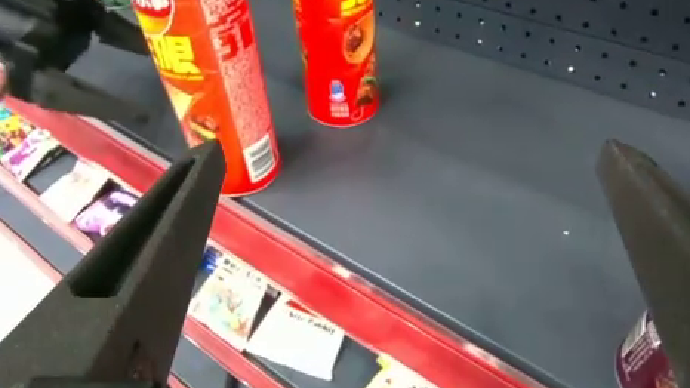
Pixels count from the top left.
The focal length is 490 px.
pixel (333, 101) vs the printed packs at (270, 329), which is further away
The printed packs at (270, 329).
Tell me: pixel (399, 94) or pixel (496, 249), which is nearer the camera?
Pixel (496, 249).
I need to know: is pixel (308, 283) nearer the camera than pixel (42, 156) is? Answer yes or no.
Yes.
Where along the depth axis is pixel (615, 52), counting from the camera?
16.5 inches.
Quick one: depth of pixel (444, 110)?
17.3 inches.
